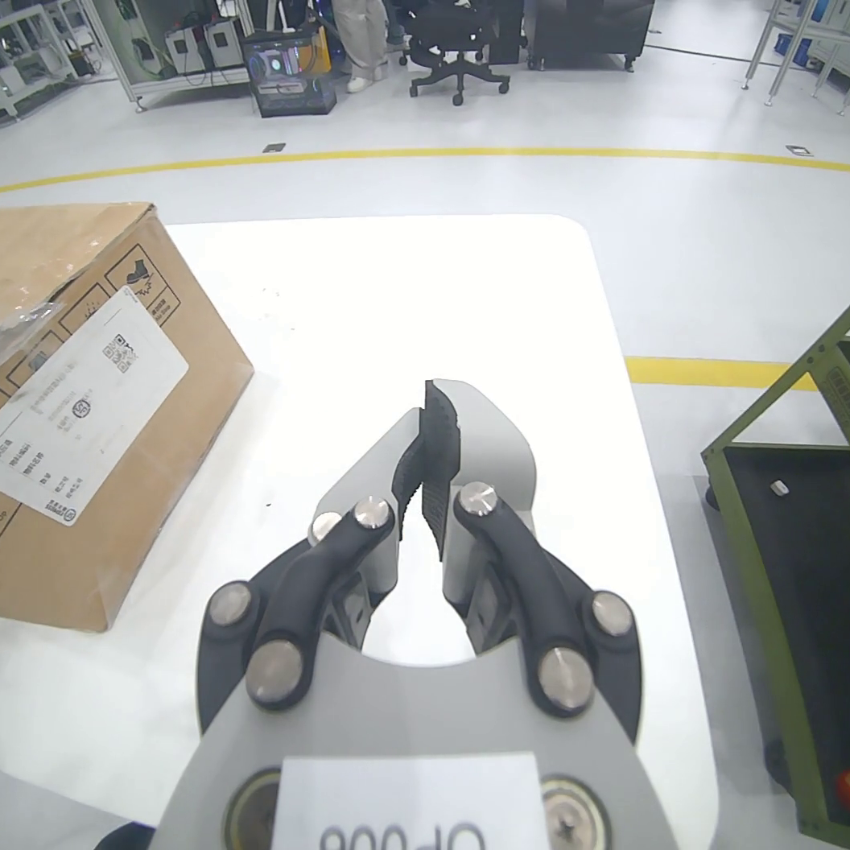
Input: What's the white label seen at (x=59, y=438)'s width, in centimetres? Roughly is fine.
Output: Just about 7 cm.
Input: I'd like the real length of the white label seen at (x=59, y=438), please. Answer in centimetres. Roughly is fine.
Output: 13 cm or so.
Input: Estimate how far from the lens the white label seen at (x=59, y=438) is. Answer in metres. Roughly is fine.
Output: The depth is 0.21 m.
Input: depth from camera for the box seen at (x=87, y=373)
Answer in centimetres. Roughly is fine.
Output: Maybe 22 cm.
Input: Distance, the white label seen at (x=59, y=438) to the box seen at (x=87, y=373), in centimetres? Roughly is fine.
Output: Roughly 4 cm in a straight line.
